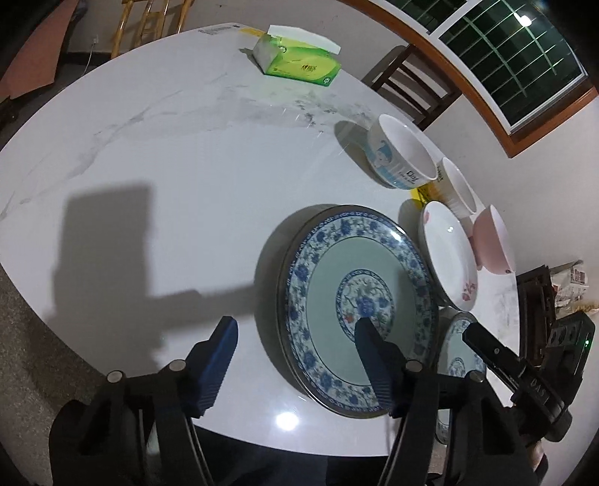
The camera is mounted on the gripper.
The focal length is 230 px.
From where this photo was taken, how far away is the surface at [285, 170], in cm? 22.3 cm
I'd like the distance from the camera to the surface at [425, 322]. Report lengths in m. 0.221 m
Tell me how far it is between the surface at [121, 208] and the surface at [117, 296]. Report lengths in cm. 7.0 cm
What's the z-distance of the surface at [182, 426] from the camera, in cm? 4.6 cm
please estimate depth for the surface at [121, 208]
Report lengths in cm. 14.2 cm
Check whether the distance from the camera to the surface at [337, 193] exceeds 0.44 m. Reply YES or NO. NO
